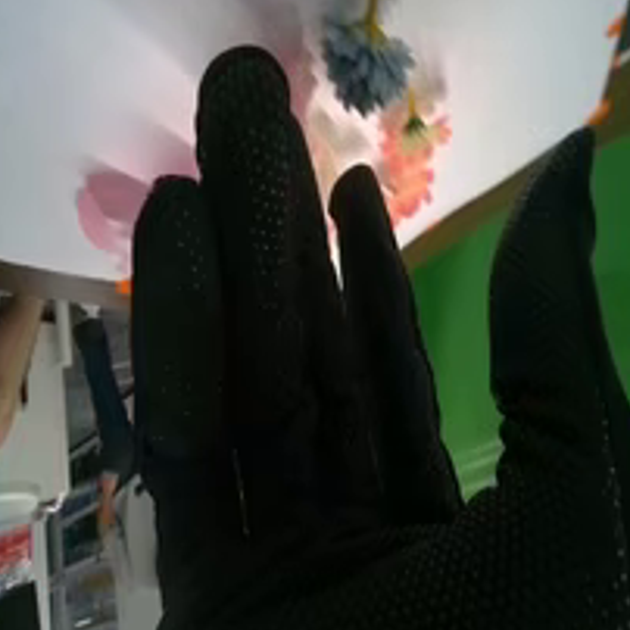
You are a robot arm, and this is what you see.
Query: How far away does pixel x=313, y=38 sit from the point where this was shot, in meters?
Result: The camera is 0.150 meters from pixel x=313, y=38.
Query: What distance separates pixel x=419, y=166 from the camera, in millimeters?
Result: Depth: 218 millimeters.
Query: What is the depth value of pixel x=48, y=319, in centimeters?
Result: It's 182.7 centimeters away.
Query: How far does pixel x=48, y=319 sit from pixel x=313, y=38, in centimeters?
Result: Somewhere around 215.0 centimeters.
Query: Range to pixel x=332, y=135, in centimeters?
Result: About 19.6 centimeters.
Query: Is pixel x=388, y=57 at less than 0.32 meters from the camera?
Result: yes
